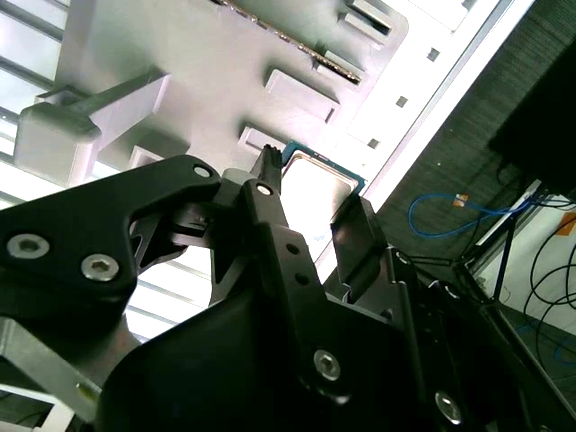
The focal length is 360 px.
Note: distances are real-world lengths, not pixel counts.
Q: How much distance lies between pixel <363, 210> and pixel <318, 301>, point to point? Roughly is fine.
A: 8 centimeters
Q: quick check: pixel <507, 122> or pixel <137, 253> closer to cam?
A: Pixel <137, 253>
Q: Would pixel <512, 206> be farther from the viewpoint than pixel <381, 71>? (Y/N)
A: Y
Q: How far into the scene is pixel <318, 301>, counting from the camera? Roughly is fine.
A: 8 centimeters
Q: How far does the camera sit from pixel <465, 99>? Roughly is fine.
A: 111 centimeters
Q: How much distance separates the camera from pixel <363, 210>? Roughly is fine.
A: 15 centimeters
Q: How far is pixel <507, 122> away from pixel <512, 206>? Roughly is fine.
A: 30 centimeters
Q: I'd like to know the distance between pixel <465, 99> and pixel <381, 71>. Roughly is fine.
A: 101 centimeters
